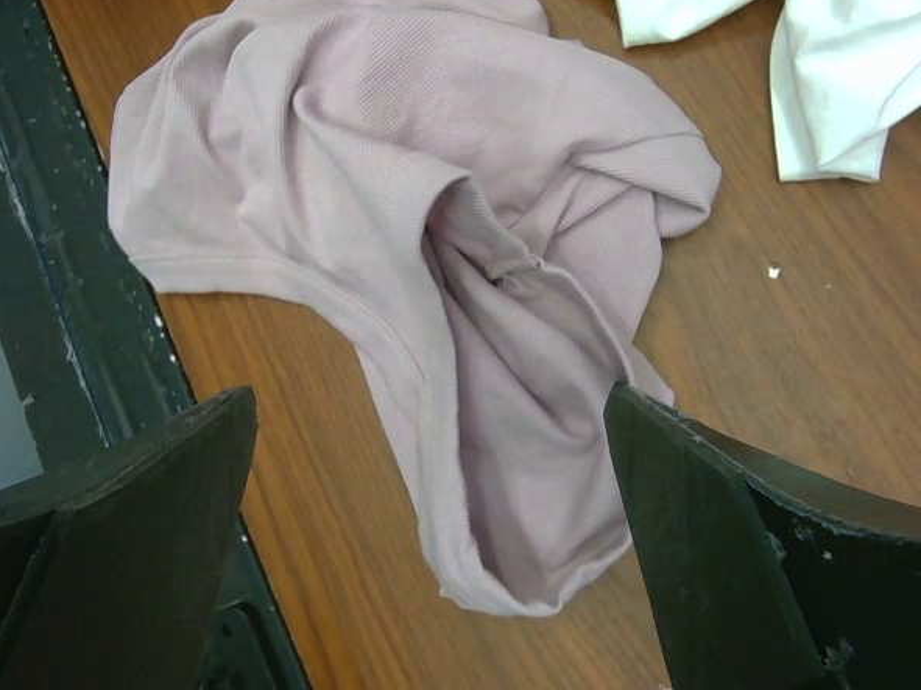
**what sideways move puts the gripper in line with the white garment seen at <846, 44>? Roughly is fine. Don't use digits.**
right by one hundred forty-nine millimetres

